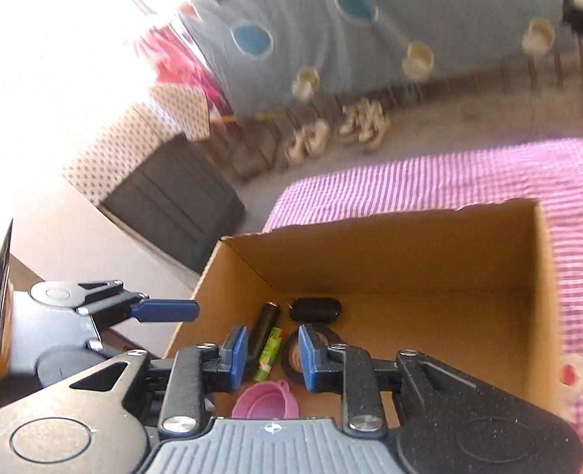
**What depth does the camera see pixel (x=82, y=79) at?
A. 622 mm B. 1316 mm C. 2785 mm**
B

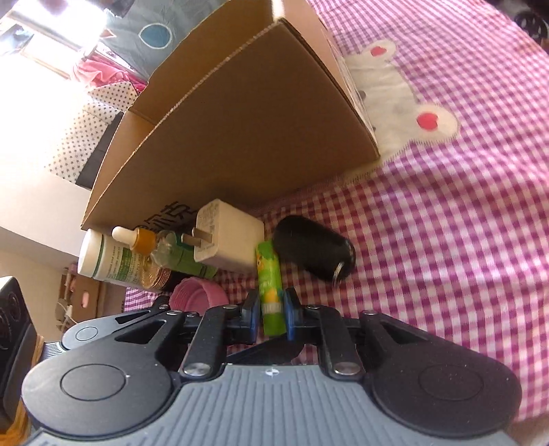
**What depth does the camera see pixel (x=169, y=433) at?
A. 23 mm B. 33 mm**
B

